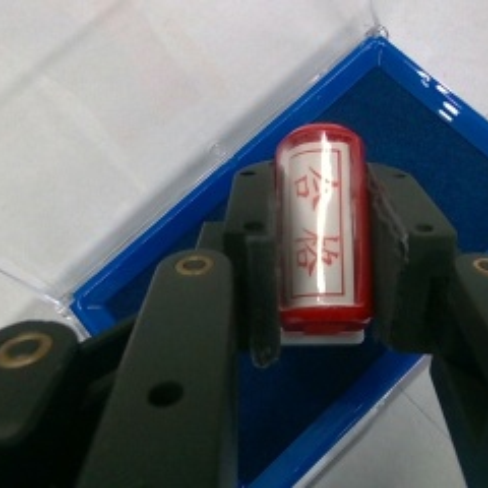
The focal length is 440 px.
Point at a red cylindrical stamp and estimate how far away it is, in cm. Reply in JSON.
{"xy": [322, 228], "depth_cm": 10.0}
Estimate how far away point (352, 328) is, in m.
0.10
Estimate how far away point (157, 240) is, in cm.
13.5
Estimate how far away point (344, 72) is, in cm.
14.4
